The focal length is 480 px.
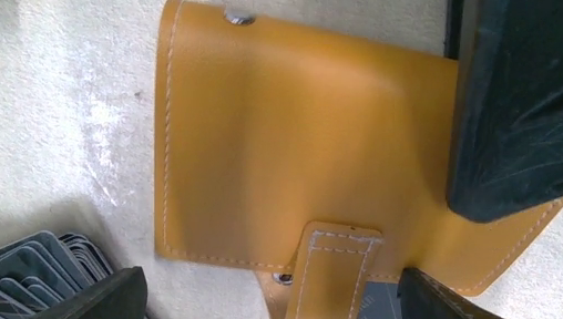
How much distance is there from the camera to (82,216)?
0.504 ft

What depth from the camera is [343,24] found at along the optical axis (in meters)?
0.128

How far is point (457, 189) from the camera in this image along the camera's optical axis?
0.107 meters

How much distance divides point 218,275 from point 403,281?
62mm

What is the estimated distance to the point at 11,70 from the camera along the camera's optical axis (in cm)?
13.7

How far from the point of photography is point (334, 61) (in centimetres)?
10.3

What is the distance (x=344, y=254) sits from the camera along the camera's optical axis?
0.126 m

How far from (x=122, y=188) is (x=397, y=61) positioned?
0.300 feet

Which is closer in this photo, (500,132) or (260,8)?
(500,132)

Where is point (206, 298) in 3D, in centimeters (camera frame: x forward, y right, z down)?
(16.3, -2.6, 4.9)

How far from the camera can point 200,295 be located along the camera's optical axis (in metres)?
0.163

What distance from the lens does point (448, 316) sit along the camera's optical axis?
0.100m

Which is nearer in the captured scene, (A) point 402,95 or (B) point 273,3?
(A) point 402,95

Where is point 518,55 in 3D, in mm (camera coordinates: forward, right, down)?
(79, 39, -17)

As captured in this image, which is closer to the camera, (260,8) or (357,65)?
(357,65)

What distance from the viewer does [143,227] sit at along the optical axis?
0.154m

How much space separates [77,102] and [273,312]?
8.5 centimetres

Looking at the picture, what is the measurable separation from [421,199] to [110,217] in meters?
0.097

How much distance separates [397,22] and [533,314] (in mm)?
112

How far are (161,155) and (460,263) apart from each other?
88mm

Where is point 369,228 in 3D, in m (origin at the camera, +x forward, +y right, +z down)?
(0.125, 0.023, 0.019)
